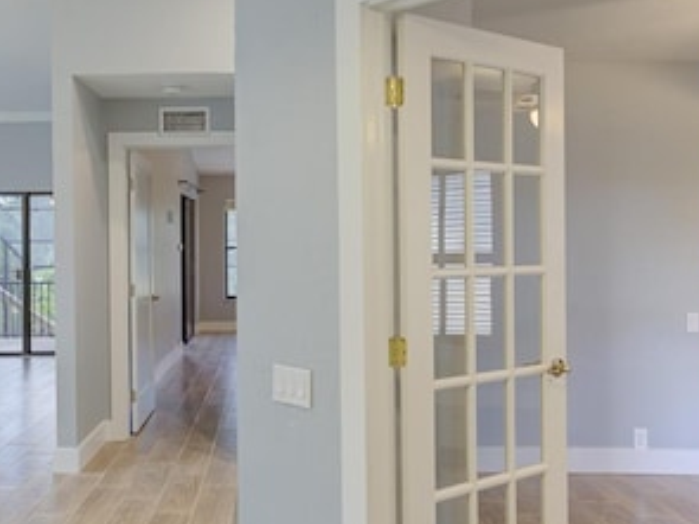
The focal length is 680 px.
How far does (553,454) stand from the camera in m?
2.61

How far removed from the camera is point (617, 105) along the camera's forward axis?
444 cm

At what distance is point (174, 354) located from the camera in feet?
26.9

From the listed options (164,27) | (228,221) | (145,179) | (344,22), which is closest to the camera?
(344,22)

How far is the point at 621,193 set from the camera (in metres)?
4.46

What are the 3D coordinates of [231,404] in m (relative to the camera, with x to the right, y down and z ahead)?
(-1.11, 1.30, 6.16)

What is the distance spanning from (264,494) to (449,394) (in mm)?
744

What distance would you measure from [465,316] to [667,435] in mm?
2811

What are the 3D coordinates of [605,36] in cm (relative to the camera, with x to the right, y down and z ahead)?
(136, -122, 385)

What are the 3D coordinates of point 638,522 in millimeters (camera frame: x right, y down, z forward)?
(1459, 1337, 3709)

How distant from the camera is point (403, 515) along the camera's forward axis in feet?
7.17

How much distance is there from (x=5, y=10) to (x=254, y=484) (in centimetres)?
540

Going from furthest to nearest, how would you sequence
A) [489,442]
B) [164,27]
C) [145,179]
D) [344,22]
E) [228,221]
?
[228,221], [145,179], [164,27], [489,442], [344,22]

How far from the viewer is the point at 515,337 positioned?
2.50m

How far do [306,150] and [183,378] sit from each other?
223 inches

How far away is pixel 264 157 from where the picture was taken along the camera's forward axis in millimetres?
2343

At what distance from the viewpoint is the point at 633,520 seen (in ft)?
12.3

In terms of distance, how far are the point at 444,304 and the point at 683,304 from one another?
9.25 feet

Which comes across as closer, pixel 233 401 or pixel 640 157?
pixel 640 157

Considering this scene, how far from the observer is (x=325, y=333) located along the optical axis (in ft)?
7.22

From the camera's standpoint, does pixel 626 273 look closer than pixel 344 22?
No

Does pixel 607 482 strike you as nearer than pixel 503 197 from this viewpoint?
No

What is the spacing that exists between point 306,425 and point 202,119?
3.22m
